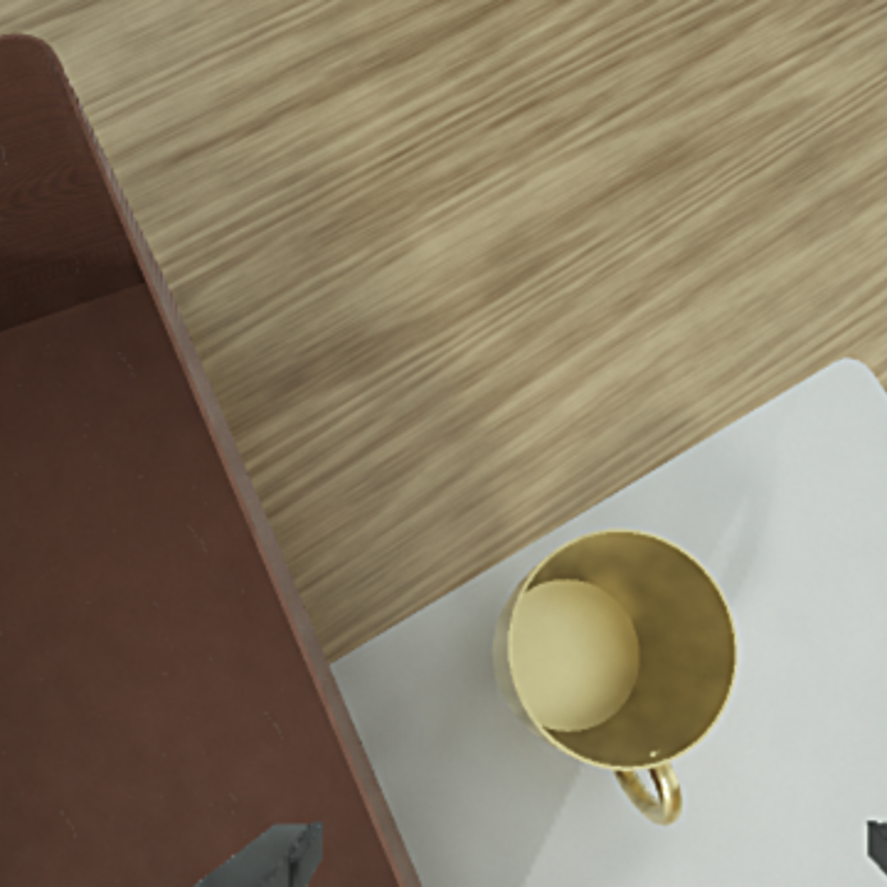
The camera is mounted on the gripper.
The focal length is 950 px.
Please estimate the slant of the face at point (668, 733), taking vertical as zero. 3 degrees
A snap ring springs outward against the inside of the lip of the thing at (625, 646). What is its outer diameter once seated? 9.2 centimetres
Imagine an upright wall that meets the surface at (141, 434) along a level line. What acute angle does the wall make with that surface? 90 degrees
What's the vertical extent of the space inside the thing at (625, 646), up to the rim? 11.0 centimetres
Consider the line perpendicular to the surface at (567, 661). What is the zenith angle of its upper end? 0 degrees
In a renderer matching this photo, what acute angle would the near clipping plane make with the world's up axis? 75 degrees
